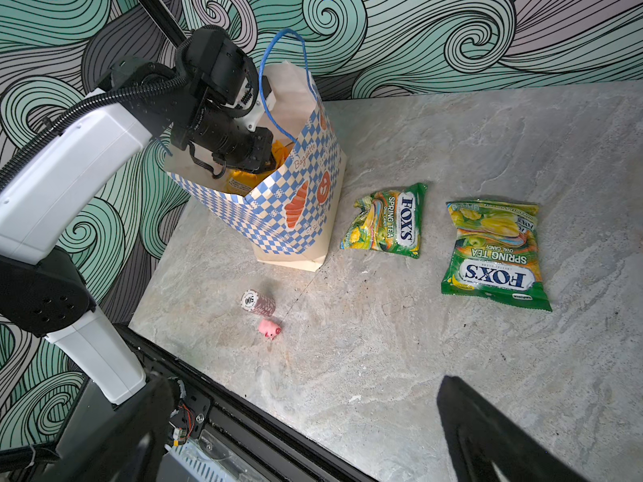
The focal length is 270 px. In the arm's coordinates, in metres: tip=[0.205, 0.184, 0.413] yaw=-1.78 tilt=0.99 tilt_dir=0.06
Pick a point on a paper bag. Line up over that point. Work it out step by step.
Paper bag: at (295, 217)
Where the gripper would land: (400, 385)
Offset right in the picture ≈ -0.103 m
Offset up in the picture ≈ 0.216 m
Picture right, in the arm's axes = (cos(yaw), sin(yaw)) = (cos(-1.78), sin(-1.78)) = (-0.208, -0.978)
Picture up, in the arm's axes = (-sin(yaw), cos(yaw)) = (0.978, -0.208)
Move = offset right × picture right + offset up × picture up = -0.103 × (-0.208, -0.978) + 0.216 × (0.978, -0.208) = (0.233, 0.056) m
Goal = tip + move = (0.205, 0.184) + (0.233, 0.056) = (0.438, 0.240) m
Length of the move = √(0.233² + 0.056²) = 0.240 m
Already lined up (within 0.02 m)? 0.240 ≥ 0.02, so no
